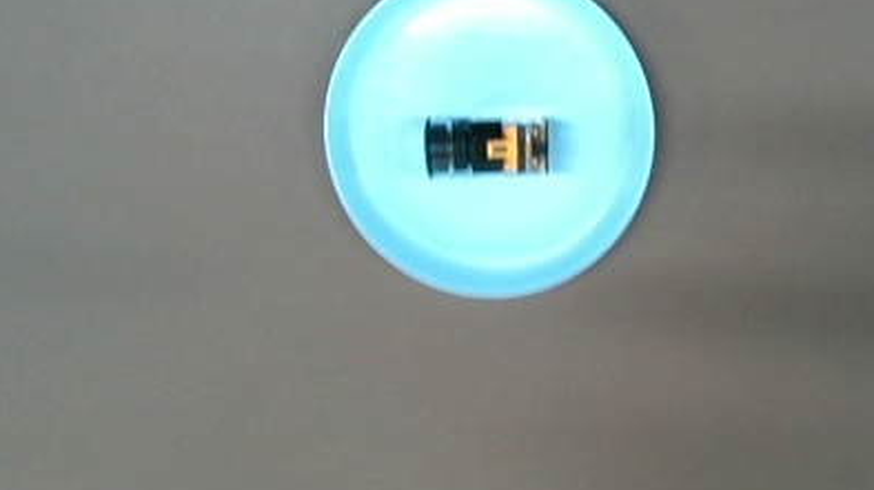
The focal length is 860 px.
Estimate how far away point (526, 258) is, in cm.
50.5
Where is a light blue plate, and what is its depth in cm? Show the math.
Position in the image: (509, 41)
Opposite edges: (324, 129), (653, 129)
Size in pixels = 653 - 324 = 329 px
Physical size ≈ 18.4 cm
Depth = focal length * physical size / size in pixels = 860 * 18.4 / 329 = 48.1 cm
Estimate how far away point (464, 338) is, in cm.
52.8
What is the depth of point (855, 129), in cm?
47.6
